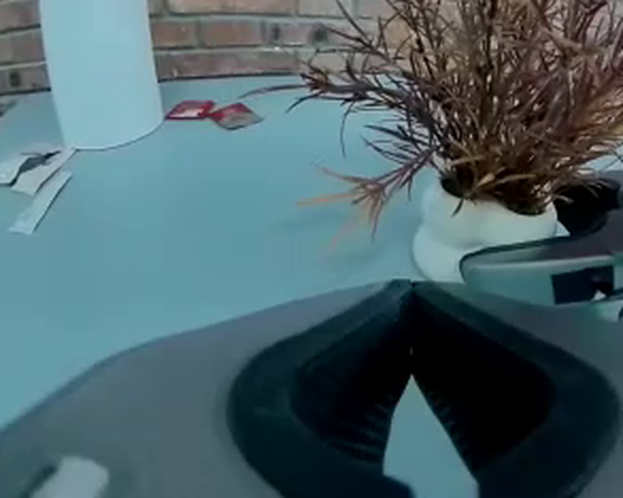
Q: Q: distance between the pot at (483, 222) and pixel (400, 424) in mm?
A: 121 mm
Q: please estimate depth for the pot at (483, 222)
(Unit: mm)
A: 172 mm
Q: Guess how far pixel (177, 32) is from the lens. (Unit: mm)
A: 481 mm
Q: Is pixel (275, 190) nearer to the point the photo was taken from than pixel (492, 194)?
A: no
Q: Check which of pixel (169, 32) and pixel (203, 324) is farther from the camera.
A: pixel (169, 32)
